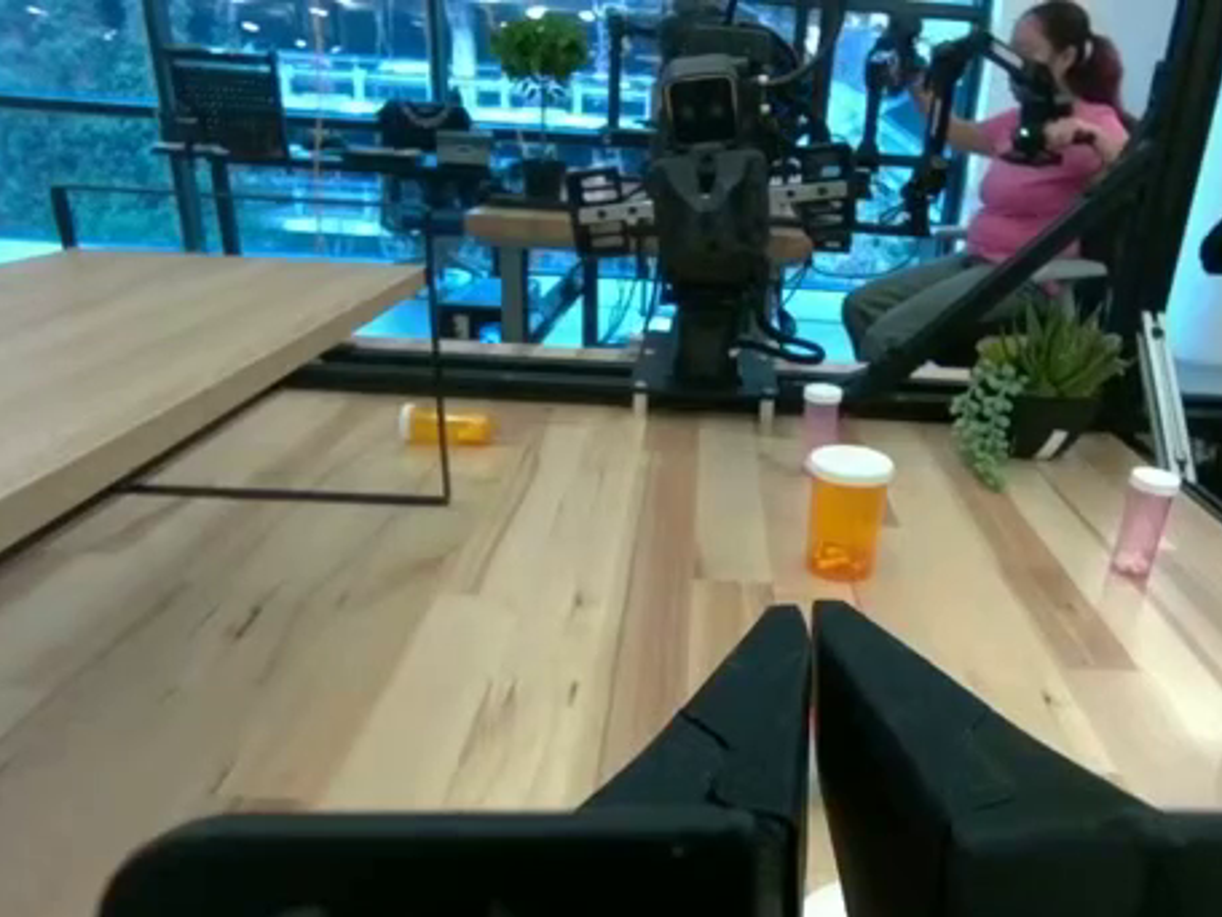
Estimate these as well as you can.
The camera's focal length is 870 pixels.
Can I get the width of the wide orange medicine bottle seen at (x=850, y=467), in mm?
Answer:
Best guess: 39 mm.
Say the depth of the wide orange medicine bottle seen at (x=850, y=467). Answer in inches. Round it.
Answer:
Looks like 19 in.
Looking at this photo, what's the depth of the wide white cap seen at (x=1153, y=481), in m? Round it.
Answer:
Maybe 0.50 m.
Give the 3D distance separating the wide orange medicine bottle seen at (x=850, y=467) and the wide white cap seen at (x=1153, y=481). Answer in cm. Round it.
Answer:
My estimate is 18 cm.
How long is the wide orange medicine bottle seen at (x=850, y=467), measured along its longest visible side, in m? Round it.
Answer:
That's around 0.08 m.
